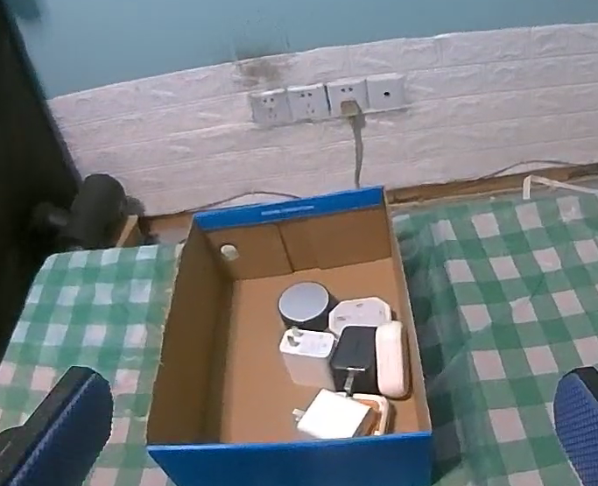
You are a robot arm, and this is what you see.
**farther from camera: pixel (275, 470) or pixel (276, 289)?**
pixel (276, 289)

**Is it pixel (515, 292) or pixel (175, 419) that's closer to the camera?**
pixel (175, 419)

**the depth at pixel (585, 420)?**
94 mm

